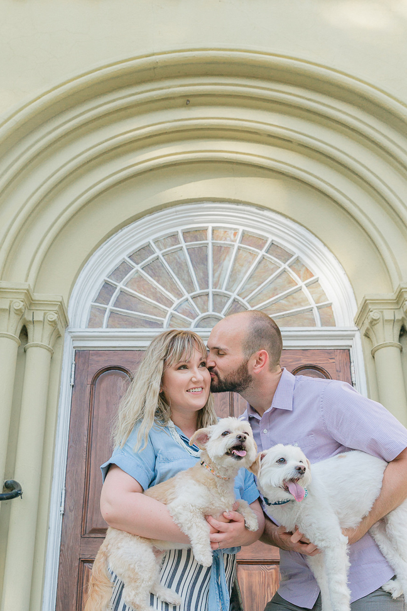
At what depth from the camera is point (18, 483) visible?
15.4 ft

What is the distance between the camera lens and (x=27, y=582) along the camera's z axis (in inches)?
178

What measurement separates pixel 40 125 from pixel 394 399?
3830 mm

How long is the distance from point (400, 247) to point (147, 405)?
367 cm

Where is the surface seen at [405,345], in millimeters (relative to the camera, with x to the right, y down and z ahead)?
(1681, 335, 5299)

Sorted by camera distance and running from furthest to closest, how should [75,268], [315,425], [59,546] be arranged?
[75,268] → [59,546] → [315,425]

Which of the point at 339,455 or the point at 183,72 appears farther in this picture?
the point at 183,72

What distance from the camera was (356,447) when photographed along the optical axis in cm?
263

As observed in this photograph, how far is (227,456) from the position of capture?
7.87ft

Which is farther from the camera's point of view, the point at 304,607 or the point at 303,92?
the point at 303,92

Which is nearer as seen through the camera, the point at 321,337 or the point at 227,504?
the point at 227,504

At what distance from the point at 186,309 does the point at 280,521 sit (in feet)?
11.0

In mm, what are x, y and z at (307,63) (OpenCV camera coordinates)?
(928, -2160, 5774)

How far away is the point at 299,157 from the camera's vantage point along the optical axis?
6.06 metres

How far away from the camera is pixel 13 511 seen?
15.3 feet

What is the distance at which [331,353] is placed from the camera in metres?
5.49

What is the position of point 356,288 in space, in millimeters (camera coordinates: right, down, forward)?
(1352, -149, 5649)

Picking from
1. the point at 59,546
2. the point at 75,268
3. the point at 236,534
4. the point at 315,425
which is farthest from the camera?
the point at 75,268

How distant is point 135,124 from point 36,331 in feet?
7.07

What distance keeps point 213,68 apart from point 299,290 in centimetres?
219

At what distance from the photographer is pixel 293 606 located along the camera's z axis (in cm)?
270

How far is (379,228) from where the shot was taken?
5.64 m

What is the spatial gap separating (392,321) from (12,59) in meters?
4.10
